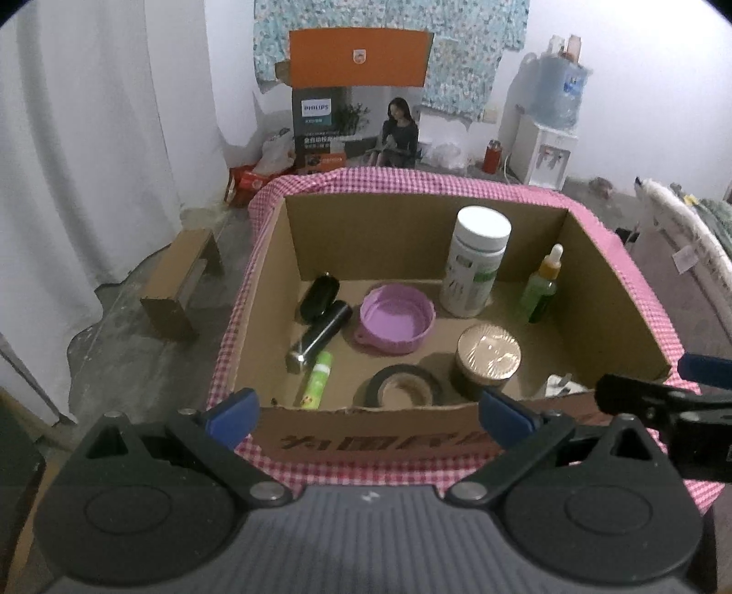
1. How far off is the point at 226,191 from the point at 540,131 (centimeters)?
150.9 cm
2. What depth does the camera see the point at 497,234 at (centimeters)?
28.0 cm
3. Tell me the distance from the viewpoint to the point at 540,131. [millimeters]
1343 mm
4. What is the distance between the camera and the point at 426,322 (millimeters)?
331 mm
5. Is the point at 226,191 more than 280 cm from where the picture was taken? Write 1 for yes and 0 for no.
0
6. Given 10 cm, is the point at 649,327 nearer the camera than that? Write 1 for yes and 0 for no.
0
